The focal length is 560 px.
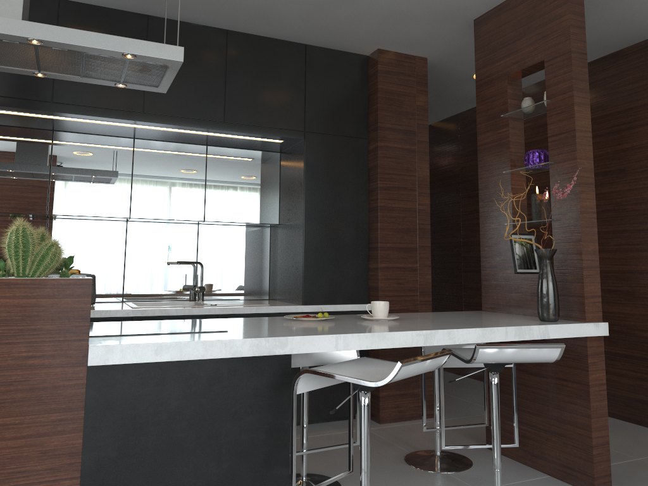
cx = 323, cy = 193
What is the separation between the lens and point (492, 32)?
3.33 meters

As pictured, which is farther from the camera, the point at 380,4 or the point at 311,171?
the point at 311,171

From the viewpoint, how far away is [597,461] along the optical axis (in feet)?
8.30

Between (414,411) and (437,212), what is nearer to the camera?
(414,411)

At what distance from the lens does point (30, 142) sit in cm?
353

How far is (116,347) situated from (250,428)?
645 mm

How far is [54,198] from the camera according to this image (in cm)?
355

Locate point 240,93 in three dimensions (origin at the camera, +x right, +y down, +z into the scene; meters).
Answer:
(-0.55, -0.65, 3.65)

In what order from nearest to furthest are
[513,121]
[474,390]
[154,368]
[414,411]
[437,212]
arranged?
[154,368] < [513,121] < [414,411] < [474,390] < [437,212]

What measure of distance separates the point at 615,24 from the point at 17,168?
3.88m

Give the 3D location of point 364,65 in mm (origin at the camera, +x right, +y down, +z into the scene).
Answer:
(293, -929, 4069)

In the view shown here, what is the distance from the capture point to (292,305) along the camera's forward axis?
365 cm

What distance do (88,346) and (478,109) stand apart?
2566mm

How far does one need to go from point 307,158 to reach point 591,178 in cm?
178

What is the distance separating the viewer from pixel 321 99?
12.8 feet

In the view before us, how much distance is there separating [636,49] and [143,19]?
328 centimetres

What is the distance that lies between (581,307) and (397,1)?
1.94 meters

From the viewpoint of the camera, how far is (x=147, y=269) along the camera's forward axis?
3.92 meters

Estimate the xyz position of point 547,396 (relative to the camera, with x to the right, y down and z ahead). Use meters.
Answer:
(1.11, 1.01, 2.78)

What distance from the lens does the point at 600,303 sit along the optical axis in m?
2.66

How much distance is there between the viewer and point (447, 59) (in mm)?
4163

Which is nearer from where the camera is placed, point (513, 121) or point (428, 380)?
point (513, 121)

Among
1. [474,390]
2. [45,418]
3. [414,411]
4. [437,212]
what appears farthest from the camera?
[437,212]
